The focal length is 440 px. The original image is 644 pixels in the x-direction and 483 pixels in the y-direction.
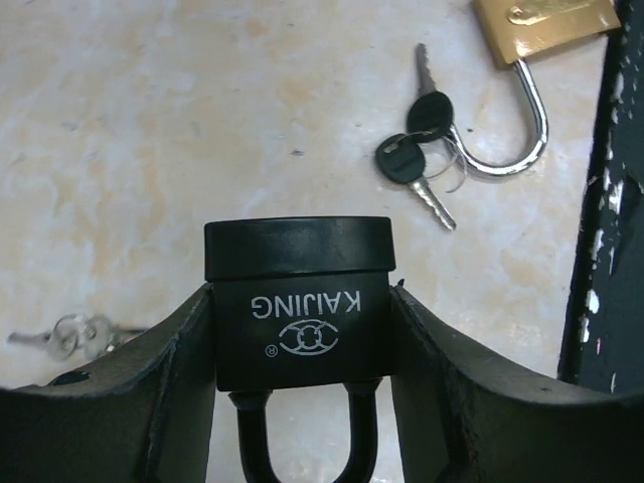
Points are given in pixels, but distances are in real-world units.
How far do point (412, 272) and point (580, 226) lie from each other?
97mm

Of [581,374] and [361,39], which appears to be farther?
[361,39]

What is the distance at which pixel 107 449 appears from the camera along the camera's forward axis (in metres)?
0.064

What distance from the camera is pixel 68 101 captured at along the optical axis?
0.880 feet

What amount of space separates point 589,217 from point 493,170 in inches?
2.35

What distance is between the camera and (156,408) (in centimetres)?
8.1

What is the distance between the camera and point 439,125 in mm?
242

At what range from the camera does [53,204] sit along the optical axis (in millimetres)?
261

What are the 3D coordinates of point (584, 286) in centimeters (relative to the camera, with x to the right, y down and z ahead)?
(14.4, 2.5, 24.3)

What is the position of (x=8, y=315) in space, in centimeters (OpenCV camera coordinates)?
(-19.1, 4.5, 25.5)

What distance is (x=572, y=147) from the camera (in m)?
0.251

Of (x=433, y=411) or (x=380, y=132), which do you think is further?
(x=380, y=132)

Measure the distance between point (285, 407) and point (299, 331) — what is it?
0.470 feet

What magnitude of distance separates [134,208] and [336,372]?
191 millimetres

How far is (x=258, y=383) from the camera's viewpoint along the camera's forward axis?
11.7 cm

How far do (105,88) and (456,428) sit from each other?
281 millimetres

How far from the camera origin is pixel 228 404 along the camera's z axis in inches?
9.64

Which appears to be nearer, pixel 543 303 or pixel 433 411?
pixel 433 411

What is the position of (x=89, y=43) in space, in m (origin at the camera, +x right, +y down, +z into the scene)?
(-0.150, -0.127, 0.272)

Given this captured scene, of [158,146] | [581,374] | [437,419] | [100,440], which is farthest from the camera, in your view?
[158,146]

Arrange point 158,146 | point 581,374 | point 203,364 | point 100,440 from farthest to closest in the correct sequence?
point 158,146
point 581,374
point 203,364
point 100,440

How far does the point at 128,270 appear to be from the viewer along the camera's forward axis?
25.5 centimetres

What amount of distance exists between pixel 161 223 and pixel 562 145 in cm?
23.8
